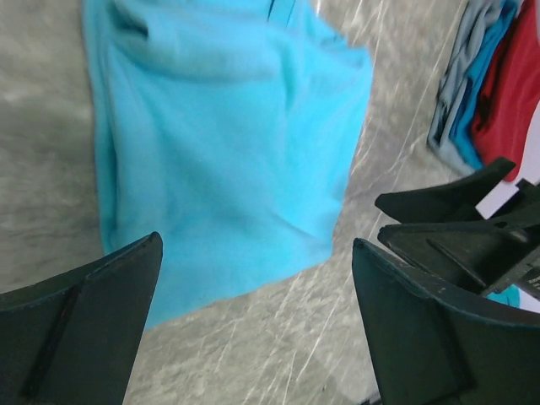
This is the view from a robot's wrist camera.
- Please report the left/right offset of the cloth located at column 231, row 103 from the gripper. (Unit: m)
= 0.020 left
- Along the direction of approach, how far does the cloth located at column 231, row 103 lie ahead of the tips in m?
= 0.107
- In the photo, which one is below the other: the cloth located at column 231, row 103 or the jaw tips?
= the jaw tips
